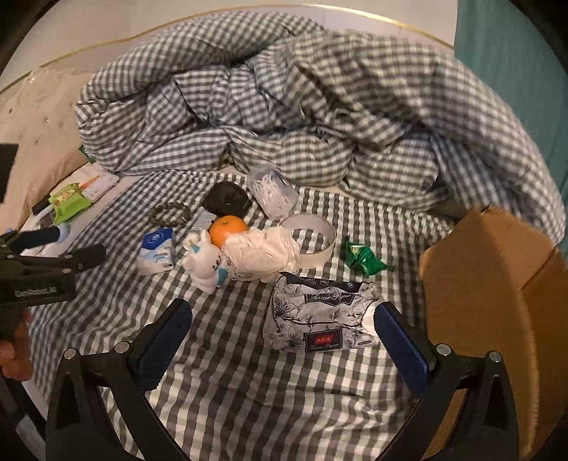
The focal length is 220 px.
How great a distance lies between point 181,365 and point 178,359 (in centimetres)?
1.2

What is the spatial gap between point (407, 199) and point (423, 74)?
230 mm

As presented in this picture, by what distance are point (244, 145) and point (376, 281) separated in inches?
12.98

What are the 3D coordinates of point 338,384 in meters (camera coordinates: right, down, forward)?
(0.056, 0.153, 0.187)

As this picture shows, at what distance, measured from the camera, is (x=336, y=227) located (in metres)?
0.346

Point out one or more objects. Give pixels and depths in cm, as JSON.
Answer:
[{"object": "floral tissue pack", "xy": [321, 316], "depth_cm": 20.4}]

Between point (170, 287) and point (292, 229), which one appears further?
point (292, 229)

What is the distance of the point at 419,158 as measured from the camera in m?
0.320

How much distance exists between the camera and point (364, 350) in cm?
21.1

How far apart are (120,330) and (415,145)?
0.537 metres

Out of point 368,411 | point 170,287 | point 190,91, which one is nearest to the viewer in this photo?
point 368,411

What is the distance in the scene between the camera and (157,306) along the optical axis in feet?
0.757

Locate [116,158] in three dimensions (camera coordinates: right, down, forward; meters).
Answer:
(-0.387, -0.184, 0.373)

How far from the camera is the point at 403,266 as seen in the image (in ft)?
0.971

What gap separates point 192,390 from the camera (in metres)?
0.163

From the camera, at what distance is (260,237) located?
0.876 ft

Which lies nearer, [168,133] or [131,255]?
[131,255]

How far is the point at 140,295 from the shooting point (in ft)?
0.778
